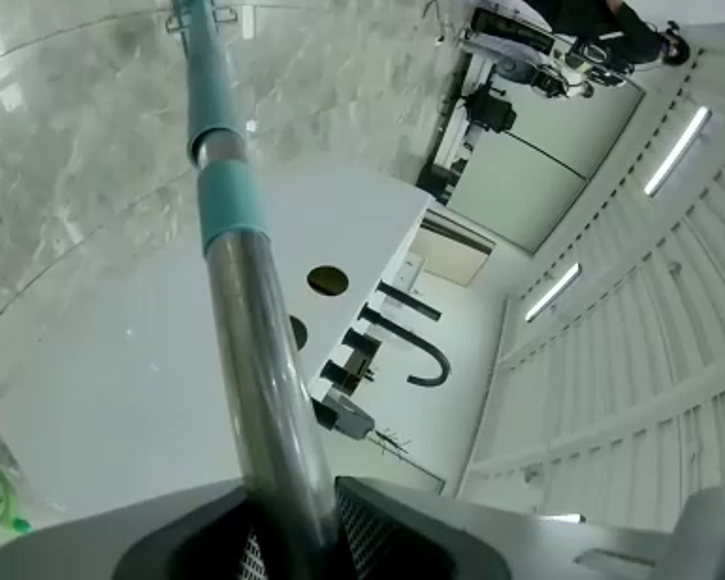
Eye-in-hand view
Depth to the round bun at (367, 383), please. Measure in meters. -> no round bun visible
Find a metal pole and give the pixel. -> (255, 358)
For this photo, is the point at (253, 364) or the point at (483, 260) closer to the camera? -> the point at (253, 364)
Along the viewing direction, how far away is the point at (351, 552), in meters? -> 0.077 metres
